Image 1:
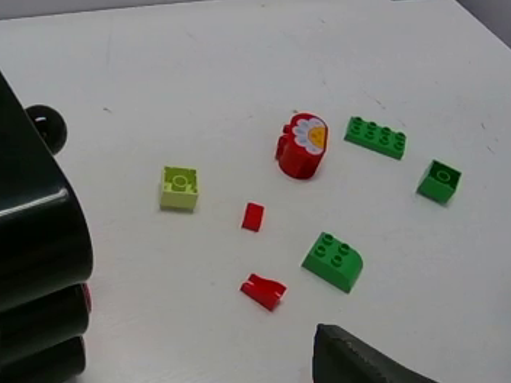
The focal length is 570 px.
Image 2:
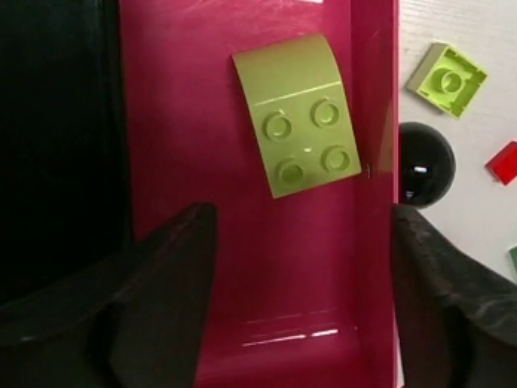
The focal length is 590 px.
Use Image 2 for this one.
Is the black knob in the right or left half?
right
